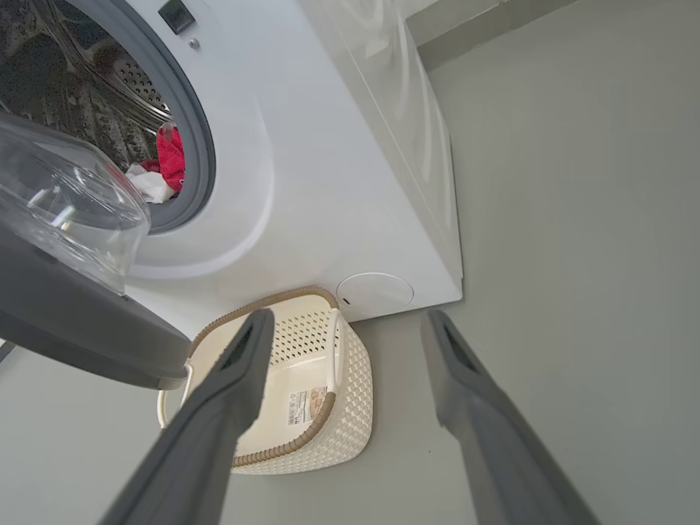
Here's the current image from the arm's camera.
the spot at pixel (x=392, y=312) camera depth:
586mm.
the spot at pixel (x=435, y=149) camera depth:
639mm.
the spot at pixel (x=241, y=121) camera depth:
375mm.
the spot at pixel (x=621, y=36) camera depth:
779mm.
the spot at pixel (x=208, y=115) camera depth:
374mm.
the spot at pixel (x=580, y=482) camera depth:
367mm.
